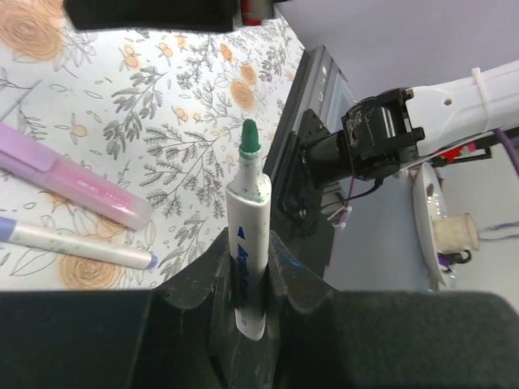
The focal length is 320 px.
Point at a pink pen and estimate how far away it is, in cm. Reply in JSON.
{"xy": [31, 161], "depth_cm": 18.7}
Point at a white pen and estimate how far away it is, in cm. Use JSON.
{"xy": [24, 234], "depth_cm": 18.2}
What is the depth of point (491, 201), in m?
2.303
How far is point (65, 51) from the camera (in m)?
0.237
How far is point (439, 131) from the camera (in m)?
0.310
